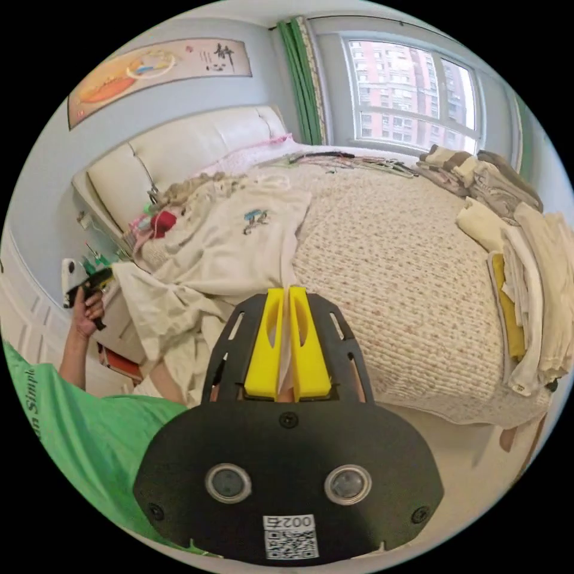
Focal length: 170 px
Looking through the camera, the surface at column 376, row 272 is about 322 mm away.
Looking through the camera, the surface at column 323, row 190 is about 613 mm away.
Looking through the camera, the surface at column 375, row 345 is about 253 mm away.
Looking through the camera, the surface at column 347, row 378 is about 61 mm away.
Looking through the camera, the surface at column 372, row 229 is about 415 mm away.
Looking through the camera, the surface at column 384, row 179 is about 661 mm away.
